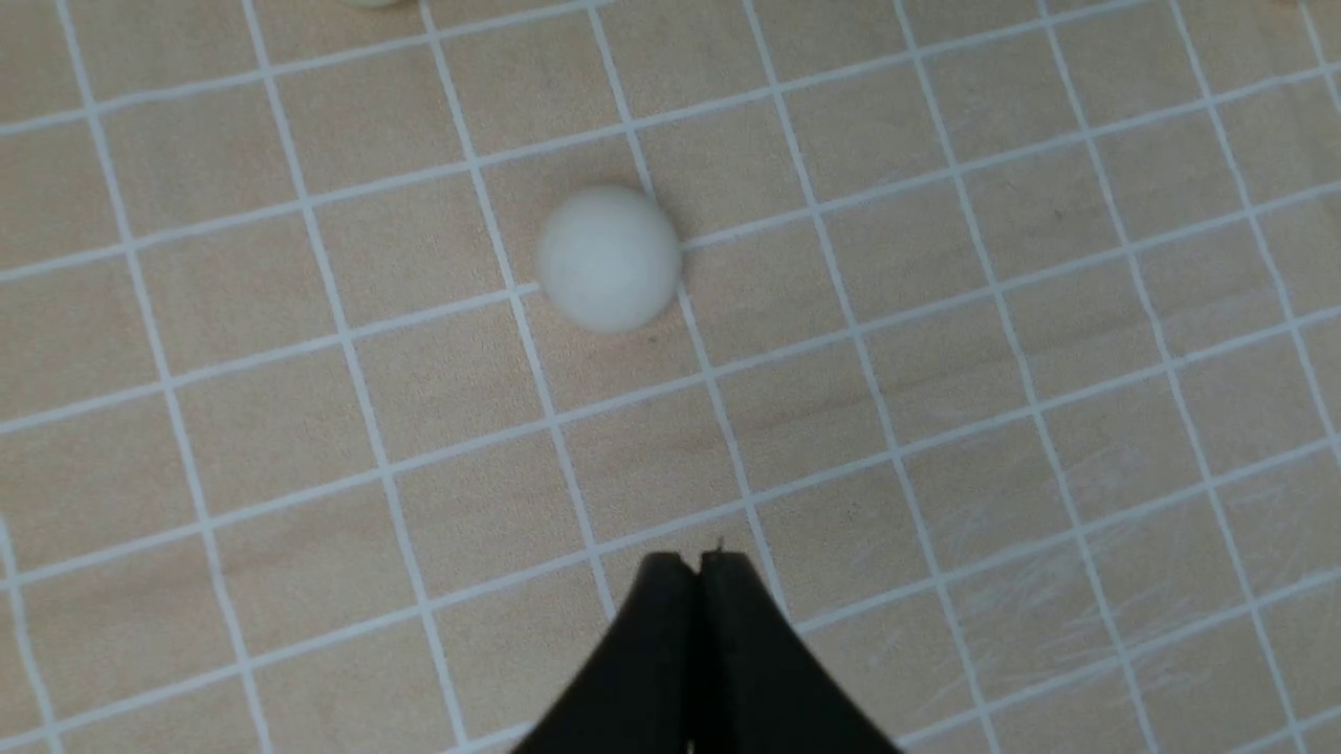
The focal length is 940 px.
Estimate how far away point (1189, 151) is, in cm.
31.5
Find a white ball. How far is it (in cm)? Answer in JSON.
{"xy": [608, 254], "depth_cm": 24.5}
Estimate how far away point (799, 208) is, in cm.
29.1
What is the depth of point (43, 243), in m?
0.256
